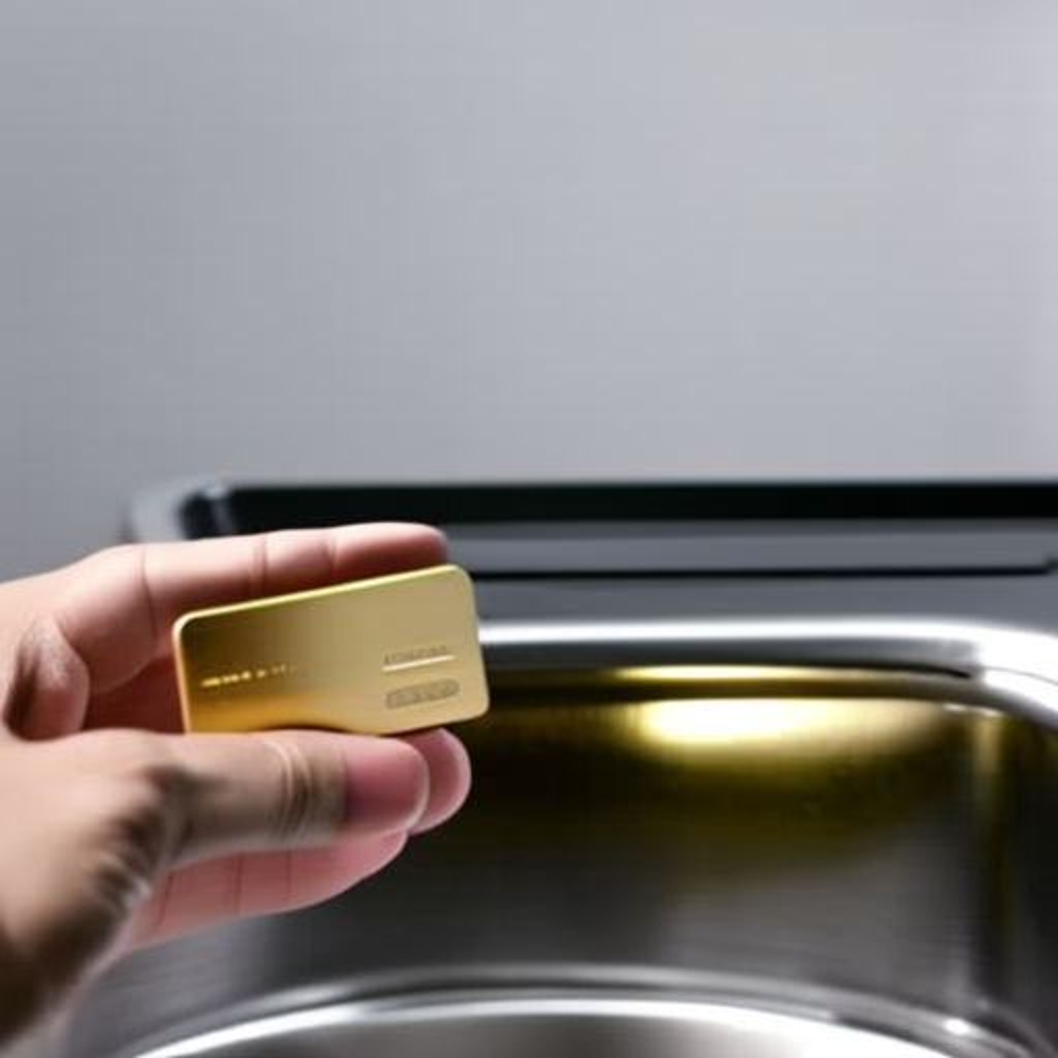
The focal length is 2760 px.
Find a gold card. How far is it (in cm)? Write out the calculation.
Location: (335, 658)
Edges: (178, 674), (476, 645)
Size in the image = √((476 - 178)² + (674 - 645)²) = 299 px
True size ≈ 5.7 cm
Depth = focal length × true size / size in the image = 2760 × 5.7 / 299 = 52.6 cm
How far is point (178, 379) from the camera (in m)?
0.732
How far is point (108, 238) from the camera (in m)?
0.726
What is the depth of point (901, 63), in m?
0.722
